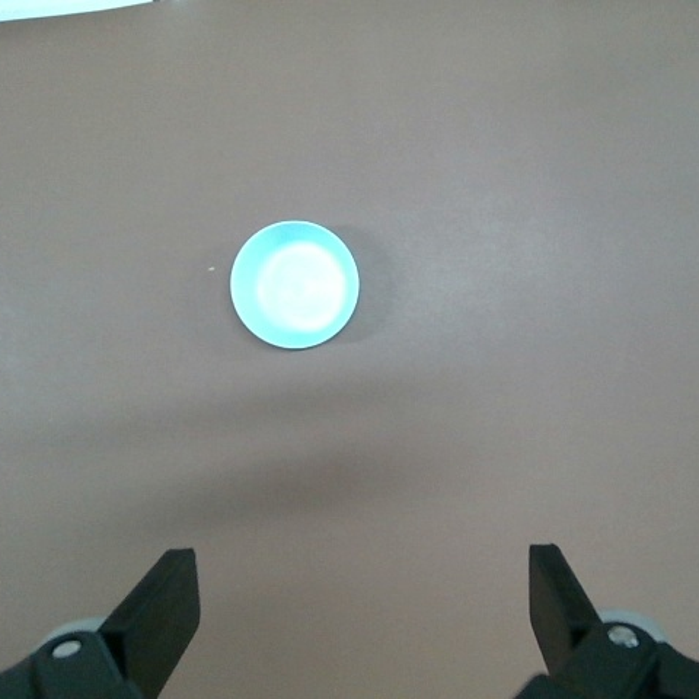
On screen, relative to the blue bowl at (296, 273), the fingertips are lower.
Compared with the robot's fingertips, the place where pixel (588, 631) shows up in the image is lower.
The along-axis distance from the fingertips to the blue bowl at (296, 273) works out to 421 millimetres.
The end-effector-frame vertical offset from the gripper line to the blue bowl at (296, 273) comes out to 91 millimetres up.
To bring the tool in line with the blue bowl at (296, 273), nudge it left.
